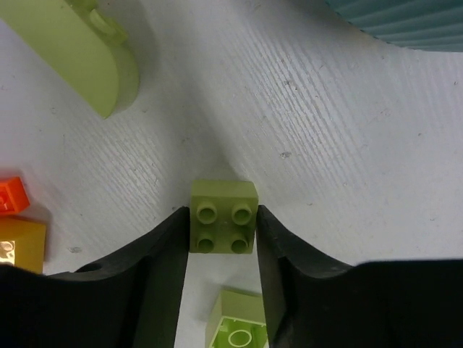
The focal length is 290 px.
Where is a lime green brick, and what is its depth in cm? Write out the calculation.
Location: (222, 206)
Edges: (222, 252), (225, 180)
Apparent size = √((225 − 222)² + (252 − 180)²) = 72 px
Physical size ≈ 3.5 cm
Distance = focal length × physical size / apparent size = 290 × 3.5 / 72 = 14.1 cm
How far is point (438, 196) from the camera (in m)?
0.160
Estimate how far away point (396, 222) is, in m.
0.164
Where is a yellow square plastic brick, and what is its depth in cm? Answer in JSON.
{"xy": [22, 237], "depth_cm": 13.2}
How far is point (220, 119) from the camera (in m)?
0.136
